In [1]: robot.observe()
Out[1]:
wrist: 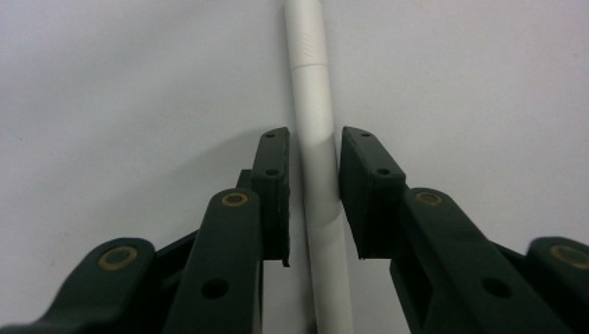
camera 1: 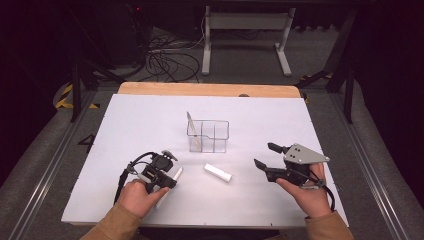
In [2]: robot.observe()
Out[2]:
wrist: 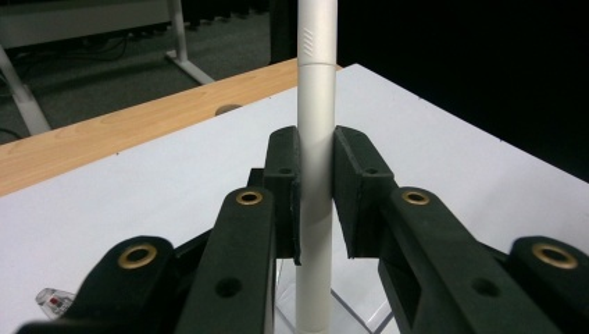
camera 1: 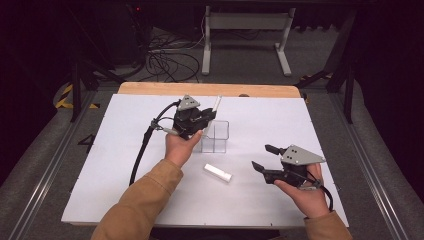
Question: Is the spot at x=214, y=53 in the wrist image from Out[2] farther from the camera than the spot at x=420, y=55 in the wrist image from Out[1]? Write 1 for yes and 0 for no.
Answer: 1

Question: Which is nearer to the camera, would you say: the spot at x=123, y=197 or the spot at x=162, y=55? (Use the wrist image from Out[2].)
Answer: spot at x=123, y=197

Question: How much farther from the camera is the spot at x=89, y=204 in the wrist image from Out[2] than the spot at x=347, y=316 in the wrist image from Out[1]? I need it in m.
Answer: 0.158

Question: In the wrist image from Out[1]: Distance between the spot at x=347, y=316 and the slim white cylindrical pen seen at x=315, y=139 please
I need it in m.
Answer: 0.060

